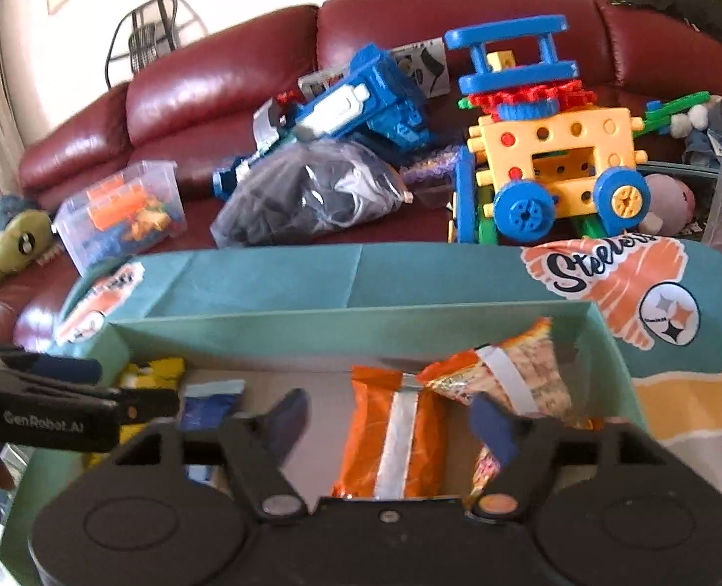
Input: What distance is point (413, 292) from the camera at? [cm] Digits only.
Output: 30.7
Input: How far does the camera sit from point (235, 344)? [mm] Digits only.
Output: 253
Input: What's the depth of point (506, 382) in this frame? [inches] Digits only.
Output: 6.1
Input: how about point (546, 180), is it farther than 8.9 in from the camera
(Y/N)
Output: Y.
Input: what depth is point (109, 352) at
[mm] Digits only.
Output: 262
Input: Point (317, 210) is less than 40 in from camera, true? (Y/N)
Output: Y.
